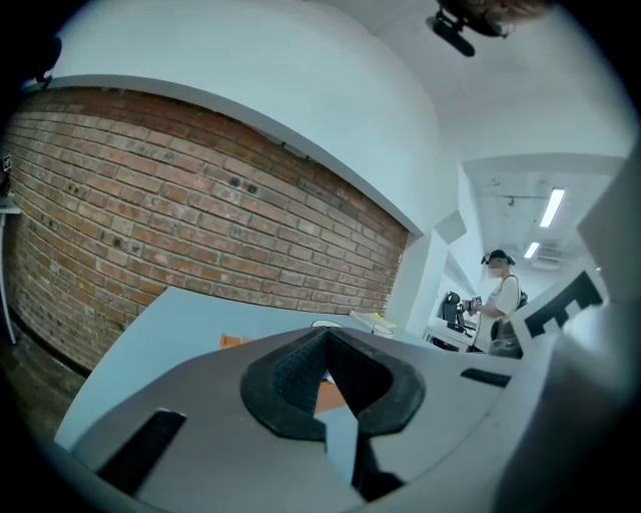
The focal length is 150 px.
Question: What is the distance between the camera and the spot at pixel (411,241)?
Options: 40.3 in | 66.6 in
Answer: 40.3 in

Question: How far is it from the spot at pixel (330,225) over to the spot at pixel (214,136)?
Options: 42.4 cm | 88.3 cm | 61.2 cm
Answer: 61.2 cm

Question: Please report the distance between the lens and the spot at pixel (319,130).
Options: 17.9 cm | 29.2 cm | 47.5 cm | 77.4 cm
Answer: 47.5 cm

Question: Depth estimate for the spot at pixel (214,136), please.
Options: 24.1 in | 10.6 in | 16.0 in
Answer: 16.0 in

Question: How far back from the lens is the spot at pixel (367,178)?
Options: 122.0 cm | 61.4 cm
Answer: 61.4 cm

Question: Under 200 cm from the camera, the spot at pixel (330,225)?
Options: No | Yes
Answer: Yes

